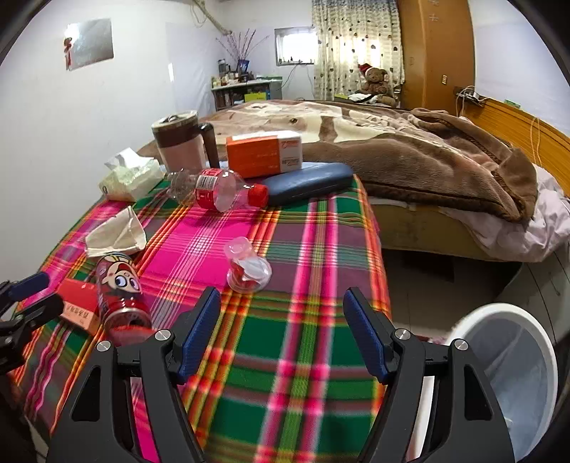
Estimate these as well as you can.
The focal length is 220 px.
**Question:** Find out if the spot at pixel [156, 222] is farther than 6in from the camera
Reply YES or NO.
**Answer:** YES

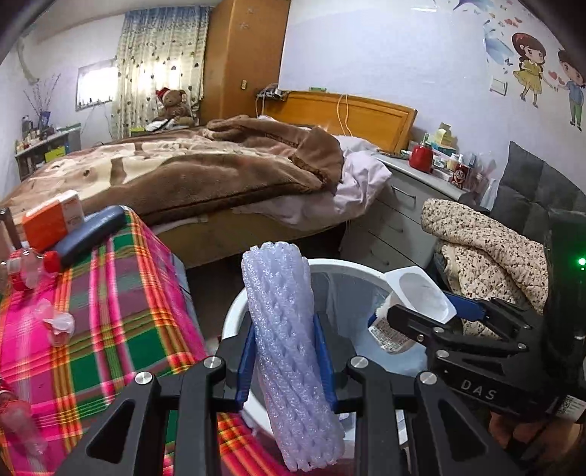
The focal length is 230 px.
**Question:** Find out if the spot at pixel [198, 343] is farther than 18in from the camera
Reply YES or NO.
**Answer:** NO

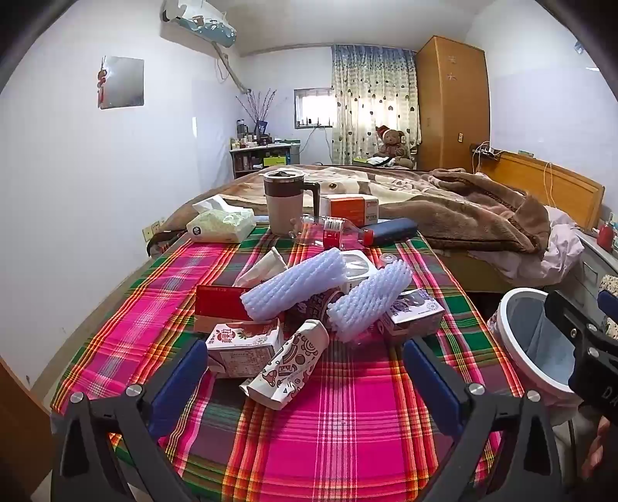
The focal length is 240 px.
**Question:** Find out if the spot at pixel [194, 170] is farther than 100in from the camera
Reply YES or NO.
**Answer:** NO

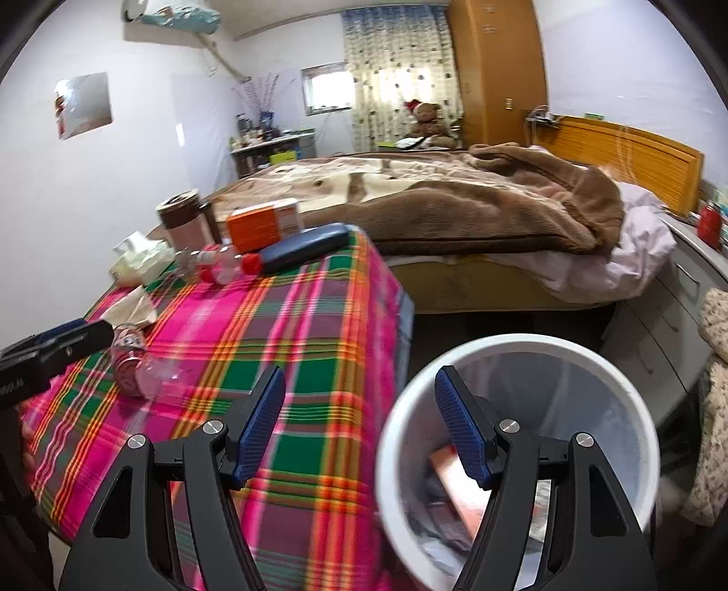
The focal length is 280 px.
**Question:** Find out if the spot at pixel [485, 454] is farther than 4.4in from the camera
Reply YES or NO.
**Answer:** NO

